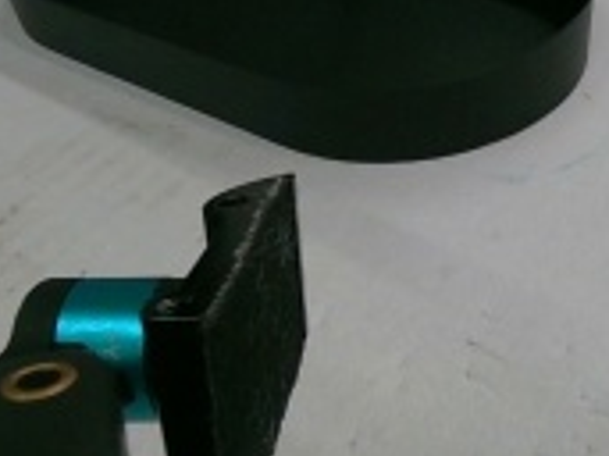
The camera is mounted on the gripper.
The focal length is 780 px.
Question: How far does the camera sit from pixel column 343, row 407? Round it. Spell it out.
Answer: Twenty centimetres

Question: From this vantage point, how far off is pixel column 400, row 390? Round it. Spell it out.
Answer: Twenty centimetres

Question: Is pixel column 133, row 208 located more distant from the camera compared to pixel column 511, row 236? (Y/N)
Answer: Y

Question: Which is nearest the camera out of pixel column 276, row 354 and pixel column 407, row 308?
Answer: Pixel column 276, row 354

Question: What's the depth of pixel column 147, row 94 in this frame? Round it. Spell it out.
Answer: Thirty-three centimetres

